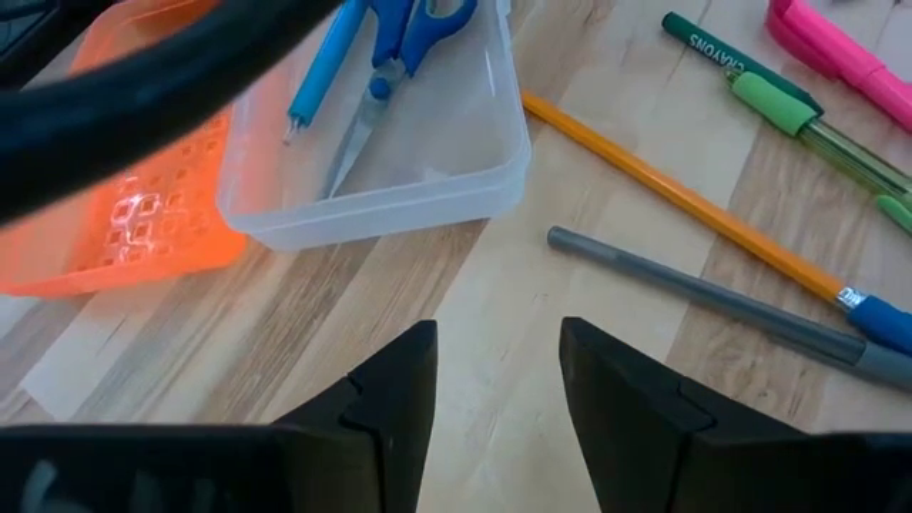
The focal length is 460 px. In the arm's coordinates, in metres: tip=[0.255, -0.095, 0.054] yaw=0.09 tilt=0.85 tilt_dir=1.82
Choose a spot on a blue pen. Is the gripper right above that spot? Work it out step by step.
Blue pen: pixel (346, 23)
Going straight down, the gripper lands at: (521, 399)
Error right in the image ≈ -0.084 m
Error up in the image ≈ 0.208 m
Image right, in the arm's axes = (cos(yaw), sin(yaw)) = (cos(0.09), sin(0.09)) = (0.996, 0.090)
Image up, in the arm's axes = (-sin(yaw), cos(yaw)) = (-0.090, 0.996)
Move = error right × image right + error up × image up = -0.084 × (0.996, 0.090) + 0.208 × (-0.090, 0.996) = (-0.102, 0.200) m
Goal = tip + move = (0.255, -0.095) + (-0.102, 0.200) = (0.153, 0.105) m
Distance to move = √((-0.102)² + 0.200²) = 0.225 m
Lined up (within 0.02 m)? 0.225 ≥ 0.02, so no
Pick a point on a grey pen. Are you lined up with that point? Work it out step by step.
Grey pen: pixel (831, 346)
Going straight down, the gripper lands at: (521, 399)
Error right in the image ≈ 0.102 m
Error up in the image ≈ 0.011 m
Image right, in the arm's axes = (cos(yaw), sin(yaw)) = (cos(0.09), sin(0.09)) = (0.996, 0.090)
Image up, in the arm's axes = (-sin(yaw), cos(yaw)) = (-0.090, 0.996)
Move = error right × image right + error up × image up = 0.102 × (0.996, 0.090) + 0.011 × (-0.090, 0.996) = (0.101, 0.020) m
Goal = tip + move = (0.255, -0.095) + (0.101, 0.020) = (0.356, -0.075) m
Distance to move = √(0.101² + 0.020²) = 0.103 m
Lined up (within 0.02 m)? 0.103 ≥ 0.02, so no
